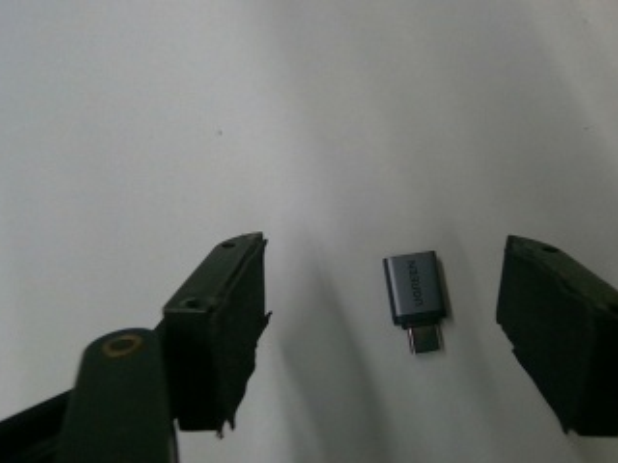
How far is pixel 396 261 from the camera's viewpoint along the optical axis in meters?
0.114

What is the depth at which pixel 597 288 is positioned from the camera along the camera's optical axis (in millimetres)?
68

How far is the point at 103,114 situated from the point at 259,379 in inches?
3.89

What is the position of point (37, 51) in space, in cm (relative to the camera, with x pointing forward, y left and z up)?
(15.1, 9.3, 6.2)

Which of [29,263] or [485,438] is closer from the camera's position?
[485,438]

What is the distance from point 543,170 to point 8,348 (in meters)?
0.166

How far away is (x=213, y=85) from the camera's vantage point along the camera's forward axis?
14.1 cm

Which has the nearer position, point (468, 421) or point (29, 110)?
point (468, 421)

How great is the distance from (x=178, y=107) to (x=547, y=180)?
11.8 centimetres

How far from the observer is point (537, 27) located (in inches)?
5.26

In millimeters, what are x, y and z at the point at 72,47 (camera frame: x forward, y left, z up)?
(150, 81, 64)

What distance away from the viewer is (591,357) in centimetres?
6.3

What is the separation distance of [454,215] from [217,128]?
0.079 metres

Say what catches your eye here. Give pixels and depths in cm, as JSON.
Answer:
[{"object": "white bench", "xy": [224, 116], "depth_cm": 13.8}, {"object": "small grey metal USB adapter", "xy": [416, 290], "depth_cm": 11.1}]

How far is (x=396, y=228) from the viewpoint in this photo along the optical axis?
0.123 m

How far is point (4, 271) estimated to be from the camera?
133 millimetres

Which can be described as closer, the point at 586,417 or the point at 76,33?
the point at 586,417

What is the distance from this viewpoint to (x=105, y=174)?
13.7 cm
